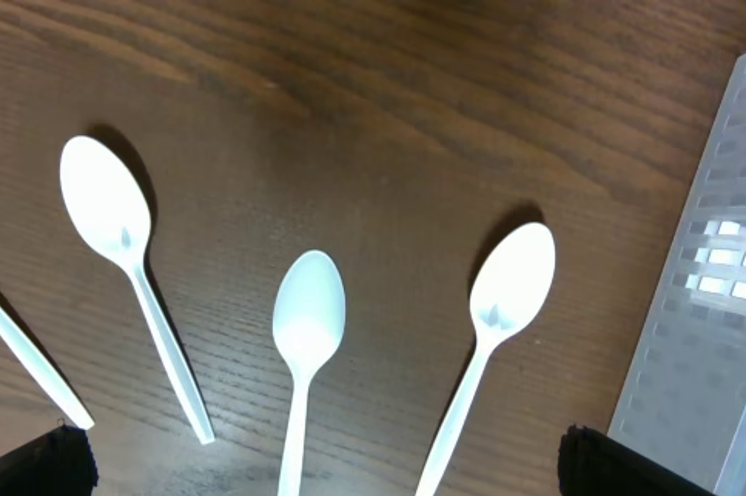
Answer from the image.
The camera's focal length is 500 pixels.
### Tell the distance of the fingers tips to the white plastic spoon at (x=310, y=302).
~6.5 inches

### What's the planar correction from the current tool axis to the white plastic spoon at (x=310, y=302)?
0.2 inches to the left, then 2.1 inches down

